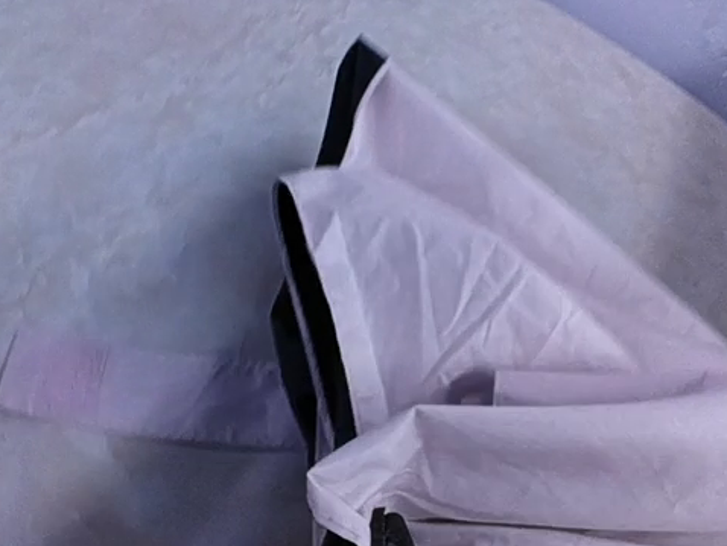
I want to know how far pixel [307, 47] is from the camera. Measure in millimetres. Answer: I'd say 301 millimetres.
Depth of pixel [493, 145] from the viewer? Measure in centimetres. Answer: 28.4 centimetres, roughly.
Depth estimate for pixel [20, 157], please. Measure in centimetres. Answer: Its depth is about 19.8 centimetres.
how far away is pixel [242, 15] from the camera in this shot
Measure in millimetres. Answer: 310 millimetres.
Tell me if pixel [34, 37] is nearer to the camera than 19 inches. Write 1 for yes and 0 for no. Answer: 1
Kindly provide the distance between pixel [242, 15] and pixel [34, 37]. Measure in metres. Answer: Roughly 0.132 metres in a straight line.
